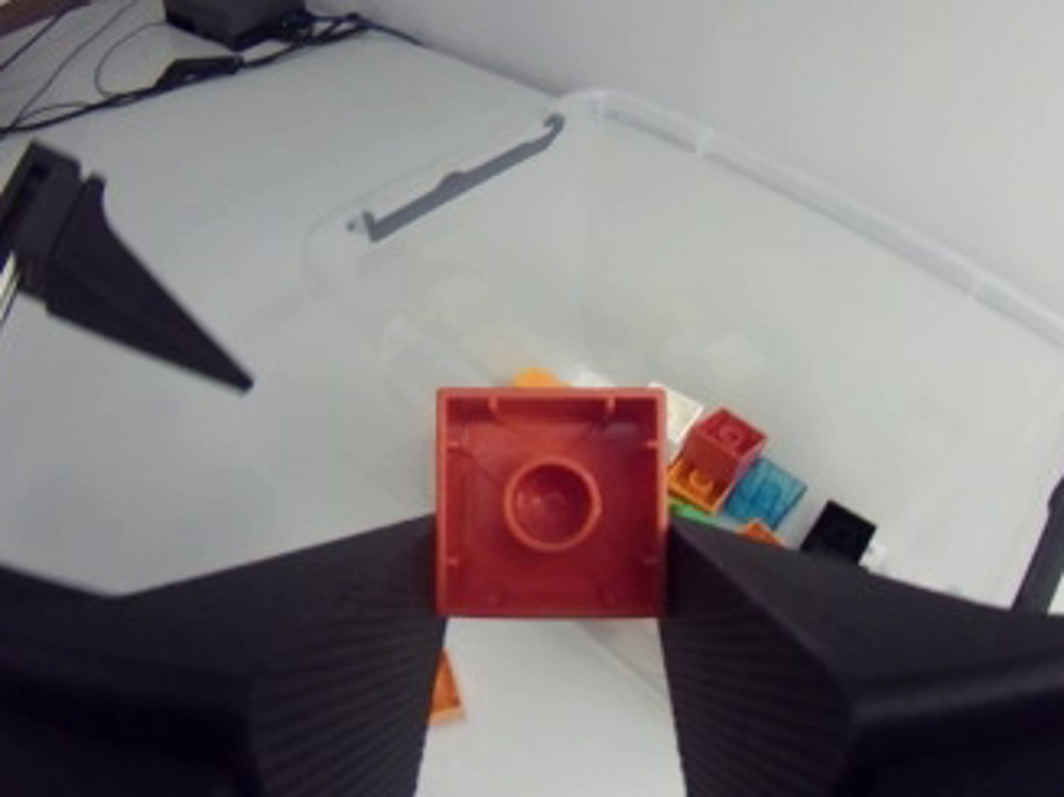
Query: To pick up the red brick, how wide is it across?
Result: 1.2 inches
Query: What depth does the camera see the container at?
Result: 11.7 inches
Query: The red brick is how far from the camera?
Result: 4.0 inches
